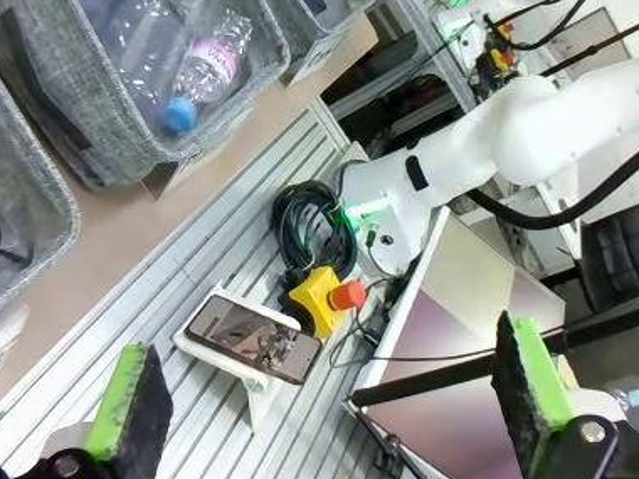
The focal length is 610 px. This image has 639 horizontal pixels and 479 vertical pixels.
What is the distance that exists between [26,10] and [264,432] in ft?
1.827

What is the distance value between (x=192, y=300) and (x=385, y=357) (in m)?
0.337

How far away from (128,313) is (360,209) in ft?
1.537

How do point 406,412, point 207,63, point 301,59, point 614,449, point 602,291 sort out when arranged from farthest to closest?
point 602,291
point 406,412
point 301,59
point 207,63
point 614,449

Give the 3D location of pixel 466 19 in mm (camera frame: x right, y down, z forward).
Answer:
(501, -733, 1919)

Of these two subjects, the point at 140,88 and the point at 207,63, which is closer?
the point at 140,88

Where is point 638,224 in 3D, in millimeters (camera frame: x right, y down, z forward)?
(1801, -55, 3131)

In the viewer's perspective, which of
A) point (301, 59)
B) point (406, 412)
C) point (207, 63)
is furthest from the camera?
point (406, 412)

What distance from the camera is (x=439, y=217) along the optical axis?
1176 millimetres

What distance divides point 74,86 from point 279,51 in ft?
0.951

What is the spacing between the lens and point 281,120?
2.505 ft

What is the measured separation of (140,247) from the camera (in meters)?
0.521

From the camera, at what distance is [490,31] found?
2064 mm

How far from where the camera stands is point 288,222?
88.6cm

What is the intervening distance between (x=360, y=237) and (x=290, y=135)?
0.671 feet

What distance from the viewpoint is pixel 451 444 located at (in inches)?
34.82

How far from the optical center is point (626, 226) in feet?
10.327

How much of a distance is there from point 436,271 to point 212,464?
23.17 inches

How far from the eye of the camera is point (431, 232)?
1146mm

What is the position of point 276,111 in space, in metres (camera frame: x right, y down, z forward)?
(-0.054, -0.161, 0.758)

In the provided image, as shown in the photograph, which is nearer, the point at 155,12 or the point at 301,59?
the point at 155,12

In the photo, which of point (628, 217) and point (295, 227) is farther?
point (628, 217)

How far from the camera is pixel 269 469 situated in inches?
28.47
